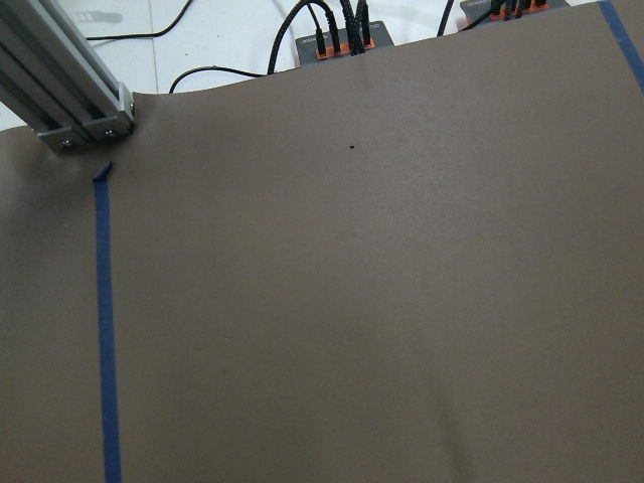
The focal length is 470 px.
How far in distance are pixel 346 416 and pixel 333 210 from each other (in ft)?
0.436

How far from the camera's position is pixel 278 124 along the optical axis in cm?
34.9

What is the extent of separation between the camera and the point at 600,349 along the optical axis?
275mm

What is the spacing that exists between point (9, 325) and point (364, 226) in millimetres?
248

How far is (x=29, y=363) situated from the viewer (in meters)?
0.302

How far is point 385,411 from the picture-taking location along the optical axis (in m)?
0.274

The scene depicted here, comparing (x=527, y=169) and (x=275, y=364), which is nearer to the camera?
(x=275, y=364)

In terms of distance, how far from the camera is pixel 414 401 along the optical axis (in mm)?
274

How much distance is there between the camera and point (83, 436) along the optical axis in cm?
28.4

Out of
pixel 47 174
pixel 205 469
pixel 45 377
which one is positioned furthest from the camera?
pixel 47 174

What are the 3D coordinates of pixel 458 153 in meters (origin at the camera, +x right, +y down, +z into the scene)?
(0.095, -0.061, 0.328)

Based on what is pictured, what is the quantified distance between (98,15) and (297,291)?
455 millimetres

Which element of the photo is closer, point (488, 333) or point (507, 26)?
point (488, 333)

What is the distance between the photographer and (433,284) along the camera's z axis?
297 millimetres

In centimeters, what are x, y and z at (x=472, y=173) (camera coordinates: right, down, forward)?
(10.3, -4.6, 32.1)

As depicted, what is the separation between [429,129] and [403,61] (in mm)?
64

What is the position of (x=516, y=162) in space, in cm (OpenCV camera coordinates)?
(13.4, -5.4, 32.1)

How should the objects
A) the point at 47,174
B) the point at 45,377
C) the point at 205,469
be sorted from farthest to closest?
the point at 47,174, the point at 45,377, the point at 205,469

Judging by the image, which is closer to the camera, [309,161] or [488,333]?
[488,333]

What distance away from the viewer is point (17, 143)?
36.1cm

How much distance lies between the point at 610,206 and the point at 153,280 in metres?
0.307

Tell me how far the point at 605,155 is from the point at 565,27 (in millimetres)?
113

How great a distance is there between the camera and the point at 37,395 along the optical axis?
29.4 centimetres
